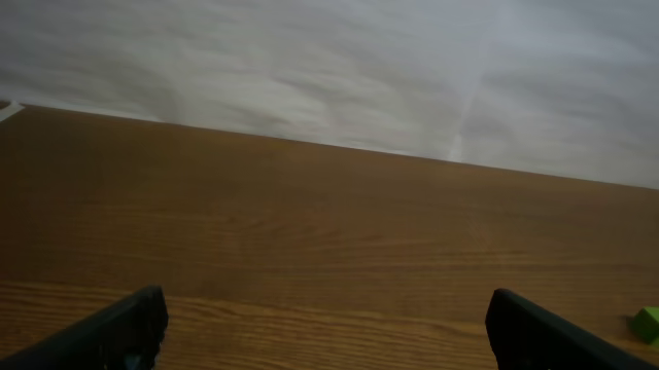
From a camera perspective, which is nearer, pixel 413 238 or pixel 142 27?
pixel 413 238

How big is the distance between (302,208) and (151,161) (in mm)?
247

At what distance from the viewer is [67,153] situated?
48.9 centimetres

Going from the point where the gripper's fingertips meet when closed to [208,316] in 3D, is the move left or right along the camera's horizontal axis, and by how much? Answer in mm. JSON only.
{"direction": "left", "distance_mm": 99}

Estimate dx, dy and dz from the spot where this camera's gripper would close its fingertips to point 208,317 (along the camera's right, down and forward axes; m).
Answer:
(-0.098, 0.078, 0.190)

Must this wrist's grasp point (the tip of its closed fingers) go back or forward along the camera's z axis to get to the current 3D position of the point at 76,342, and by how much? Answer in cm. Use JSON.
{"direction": "back", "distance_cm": 2.8}

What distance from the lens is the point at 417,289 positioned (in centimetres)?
34.9

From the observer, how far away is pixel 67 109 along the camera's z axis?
2.048 feet

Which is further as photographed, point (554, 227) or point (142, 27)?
point (142, 27)

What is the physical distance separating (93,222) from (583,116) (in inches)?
31.42

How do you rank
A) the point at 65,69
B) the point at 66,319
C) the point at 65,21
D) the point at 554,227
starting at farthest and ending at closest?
the point at 65,69
the point at 65,21
the point at 554,227
the point at 66,319

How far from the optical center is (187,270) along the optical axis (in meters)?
0.329

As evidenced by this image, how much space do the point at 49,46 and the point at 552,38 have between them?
844 mm

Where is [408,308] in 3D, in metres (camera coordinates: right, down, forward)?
(0.084, 0.120, 0.323)

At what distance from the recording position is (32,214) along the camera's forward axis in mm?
369

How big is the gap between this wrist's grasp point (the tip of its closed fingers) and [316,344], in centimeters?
20.5

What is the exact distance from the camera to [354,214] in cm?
45.5

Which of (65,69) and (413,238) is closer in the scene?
(413,238)

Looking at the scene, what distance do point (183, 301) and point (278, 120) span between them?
403 millimetres

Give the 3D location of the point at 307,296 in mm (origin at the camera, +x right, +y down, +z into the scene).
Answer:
(-14, 107, 321)

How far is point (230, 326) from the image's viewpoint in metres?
0.282

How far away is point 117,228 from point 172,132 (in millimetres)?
282

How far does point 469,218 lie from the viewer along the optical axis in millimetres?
488

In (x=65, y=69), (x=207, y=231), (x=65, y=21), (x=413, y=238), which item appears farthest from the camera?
(x=65, y=69)

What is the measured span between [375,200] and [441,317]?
20.6 cm

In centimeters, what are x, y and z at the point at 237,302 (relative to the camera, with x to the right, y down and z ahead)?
(-7.8, 10.7, 30.5)

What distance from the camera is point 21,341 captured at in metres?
0.249
